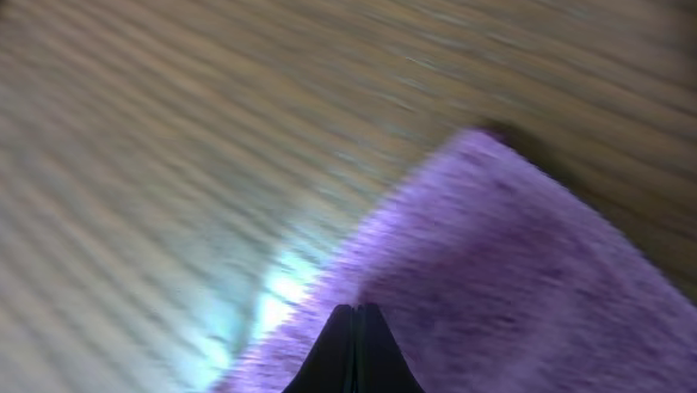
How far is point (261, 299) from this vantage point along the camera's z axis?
116 millimetres

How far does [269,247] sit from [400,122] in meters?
0.05

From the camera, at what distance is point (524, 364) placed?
0.09 metres

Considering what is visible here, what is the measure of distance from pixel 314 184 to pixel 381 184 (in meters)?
0.02

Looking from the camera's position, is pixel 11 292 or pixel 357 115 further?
pixel 11 292

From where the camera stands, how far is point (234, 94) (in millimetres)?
116

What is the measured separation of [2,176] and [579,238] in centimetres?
19.3

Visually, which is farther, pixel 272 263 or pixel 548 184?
pixel 272 263

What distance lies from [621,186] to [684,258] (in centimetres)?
2.1

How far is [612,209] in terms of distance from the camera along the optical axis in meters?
0.09

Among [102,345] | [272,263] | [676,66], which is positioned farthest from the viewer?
[102,345]

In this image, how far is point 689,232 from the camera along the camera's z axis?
0.277 ft

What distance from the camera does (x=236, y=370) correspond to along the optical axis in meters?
0.12

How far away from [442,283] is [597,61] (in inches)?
2.53

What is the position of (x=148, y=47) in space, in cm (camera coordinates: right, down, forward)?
(-6.4, -4.8, 12.4)

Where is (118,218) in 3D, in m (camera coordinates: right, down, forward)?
(-0.077, 0.007, 0.131)

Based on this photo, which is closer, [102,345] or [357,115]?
[357,115]

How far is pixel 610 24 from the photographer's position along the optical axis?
3.44 inches

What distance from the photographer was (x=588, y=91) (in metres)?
0.09

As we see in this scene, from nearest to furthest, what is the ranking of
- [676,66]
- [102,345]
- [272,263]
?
[676,66], [272,263], [102,345]

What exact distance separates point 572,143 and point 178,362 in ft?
0.43

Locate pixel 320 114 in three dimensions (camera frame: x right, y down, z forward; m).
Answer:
(-0.008, -0.023, 0.108)

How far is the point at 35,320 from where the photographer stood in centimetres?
14.3
